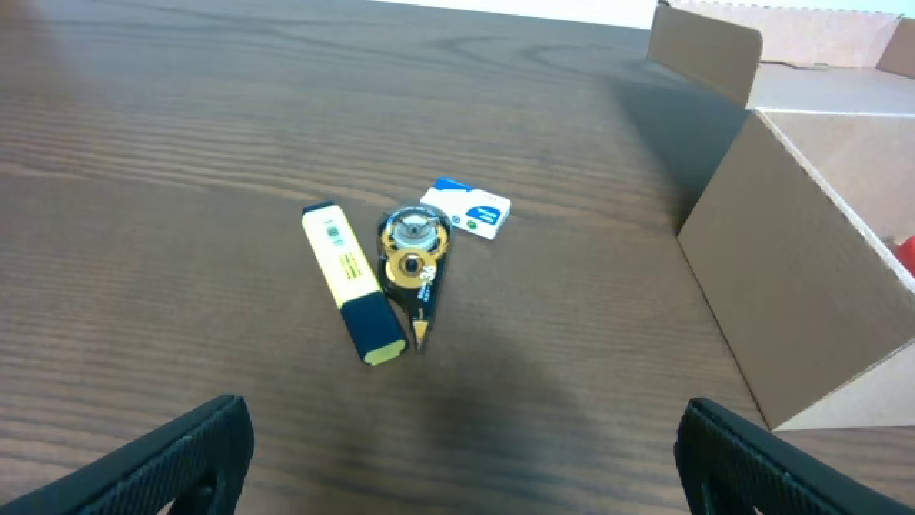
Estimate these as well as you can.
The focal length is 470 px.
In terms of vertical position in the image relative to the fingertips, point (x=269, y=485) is further down.
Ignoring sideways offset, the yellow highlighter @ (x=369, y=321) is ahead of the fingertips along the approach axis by 12.9 centimetres.
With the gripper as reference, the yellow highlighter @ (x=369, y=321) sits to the left.
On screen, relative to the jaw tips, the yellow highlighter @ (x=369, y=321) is higher.
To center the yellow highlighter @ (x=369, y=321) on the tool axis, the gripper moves 4.6 centimetres left and 6.2 centimetres down.
